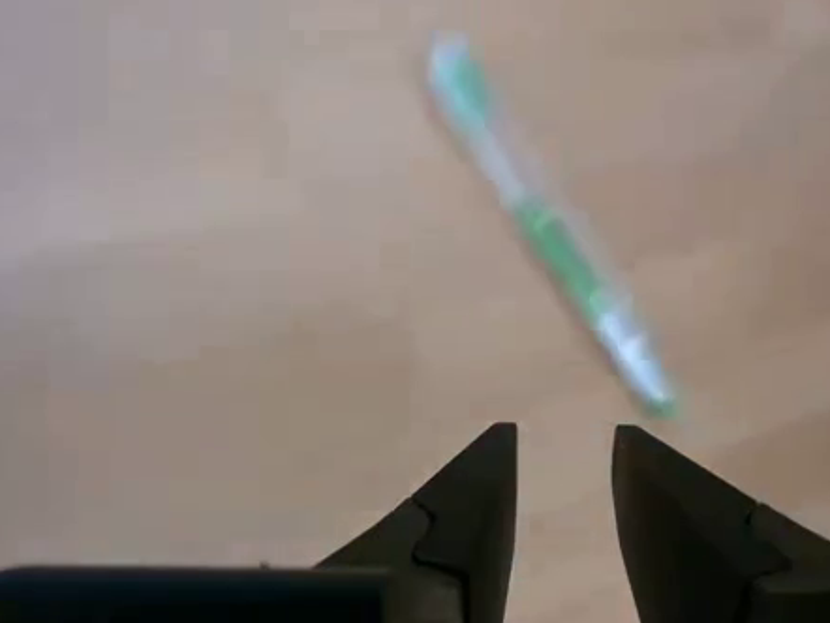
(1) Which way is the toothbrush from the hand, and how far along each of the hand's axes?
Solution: 1 inch to the right / 0 inches up / 7 inches forward
